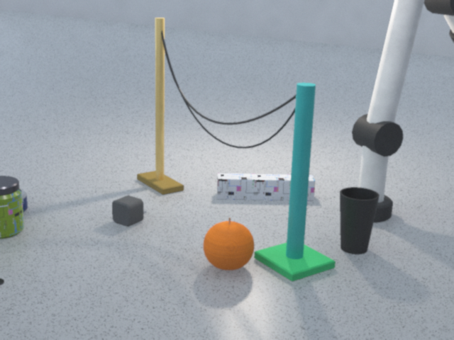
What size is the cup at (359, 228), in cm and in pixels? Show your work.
True size ≈ 11.5 cm
Edges: (359, 187), (359, 253)
Apparent size = 253 - 187 = 66 px
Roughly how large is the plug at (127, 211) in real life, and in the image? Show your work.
True size ≈ 6.1 cm
Edges: (112, 211), (145, 211)
Apparent size = 145 - 112 = 33 px
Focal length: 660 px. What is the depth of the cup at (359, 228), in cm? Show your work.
Distance = focal length × true size / apparent size = 660 × 11.5 / 66 = 115.0 cm
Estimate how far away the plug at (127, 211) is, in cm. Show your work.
Distance = focal length × true size / apparent size = 660 × 6.1 / 33 = 122.0 cm
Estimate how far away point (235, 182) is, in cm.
134.6
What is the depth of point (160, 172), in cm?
140.9
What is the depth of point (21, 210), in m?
1.153
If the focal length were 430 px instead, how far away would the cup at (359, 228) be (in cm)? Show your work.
Distance = focal length × true size / apparent size = 430 × 11.5 / 66 = 74.9 cm
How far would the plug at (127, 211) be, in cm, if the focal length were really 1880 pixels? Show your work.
Distance = focal length × true size / apparent size = 1880 × 6.1 / 33 = 347.5 cm
